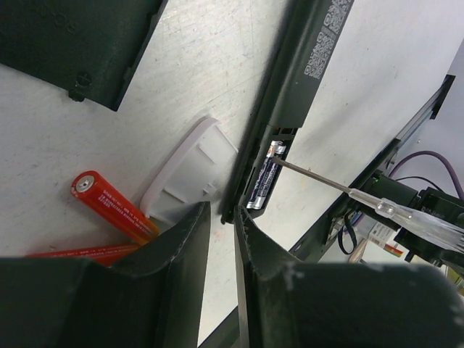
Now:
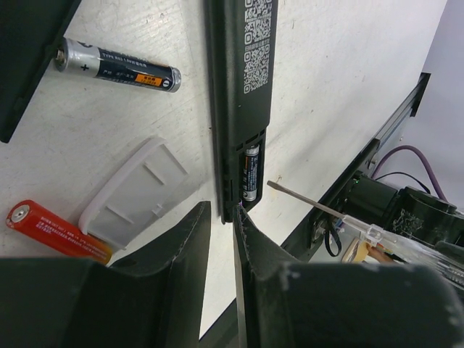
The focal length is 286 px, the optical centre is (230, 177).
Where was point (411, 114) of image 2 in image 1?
[431, 117]
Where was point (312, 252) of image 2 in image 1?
[325, 249]
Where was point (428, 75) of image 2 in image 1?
[453, 77]
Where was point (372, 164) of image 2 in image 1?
[391, 165]
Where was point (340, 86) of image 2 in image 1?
[374, 81]
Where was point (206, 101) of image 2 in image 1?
[258, 84]
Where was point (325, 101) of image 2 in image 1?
[359, 96]
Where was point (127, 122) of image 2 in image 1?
[188, 98]
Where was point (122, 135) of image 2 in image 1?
[181, 112]
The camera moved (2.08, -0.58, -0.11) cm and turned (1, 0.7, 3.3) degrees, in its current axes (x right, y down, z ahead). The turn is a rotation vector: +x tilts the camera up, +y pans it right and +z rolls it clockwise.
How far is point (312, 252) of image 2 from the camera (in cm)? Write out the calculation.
Same point in image 1: (325, 249)
Lens distortion: small
With the camera's turn undone = (325, 249) rotated by (-1, -0.7, -3.3) degrees = (326, 249)
Parallax in x = 326 − 312 = 14 px
Pixels from centre = 326 − 230 = 96 px
Depth = (focal length × move right − pixels from centre × move ahead) / parallax = (286 × 2.08 − 96 × (-0.11)) / 14 = (594.88 − (-10.56)) / 14 = 605.44 / 14 = 43.2 cm
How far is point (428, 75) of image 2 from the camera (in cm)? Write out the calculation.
Same point in image 1: (453, 77)
Lens distortion: small
With the camera's turn undone = (453, 77) rotated by (-1, -0.7, -3.3) degrees = (440, 71)
Parallax in x = 440 − 428 = 12 px
Pixels from centre = 440 − 230 = 210 px
Depth = (focal length × move right − pixels from centre × move ahead) / parallax = (286 × 2.08 − 210 × (-0.11)) / 12 = (594.88 − (-23.1)) / 12 = 617.98 / 12 = 51.5 cm
